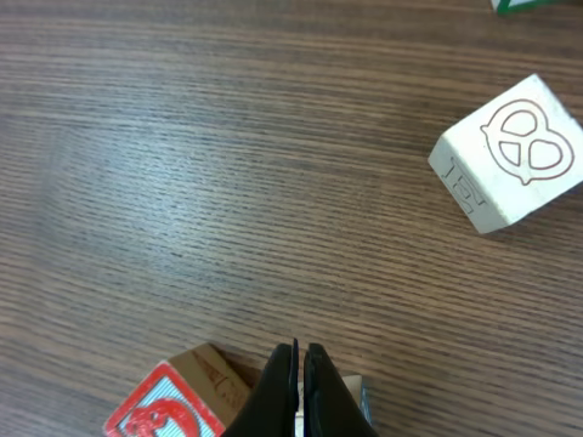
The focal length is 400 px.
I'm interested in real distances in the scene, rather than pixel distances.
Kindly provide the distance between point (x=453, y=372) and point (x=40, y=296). They're about 0.161 m apart.
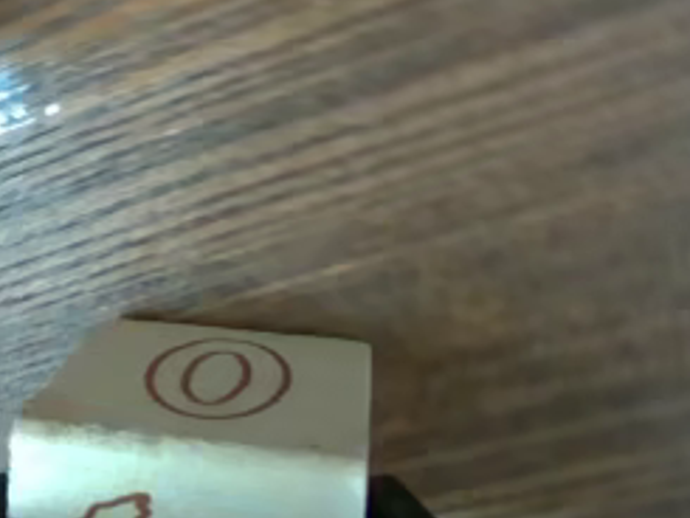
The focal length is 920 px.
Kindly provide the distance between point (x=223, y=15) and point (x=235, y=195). They're about 0.020 m apart.
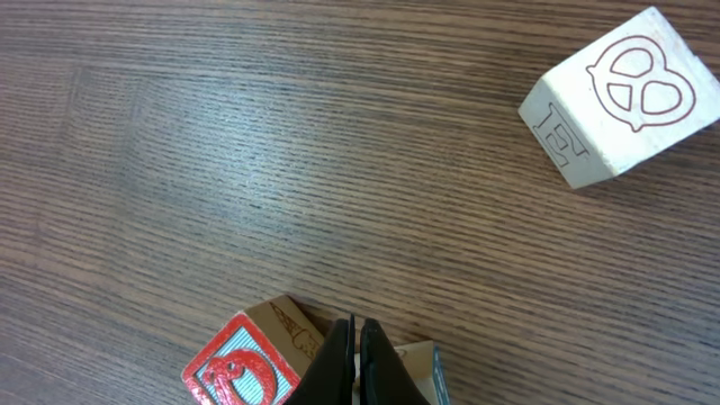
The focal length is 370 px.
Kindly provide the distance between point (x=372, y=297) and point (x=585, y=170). They're about 0.075 m apart.
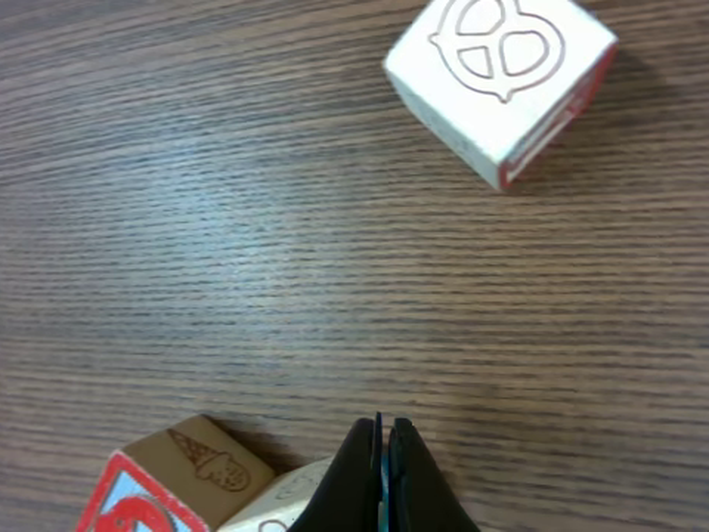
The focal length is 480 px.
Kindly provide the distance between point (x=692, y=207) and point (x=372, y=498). They're about 0.091 m apart.
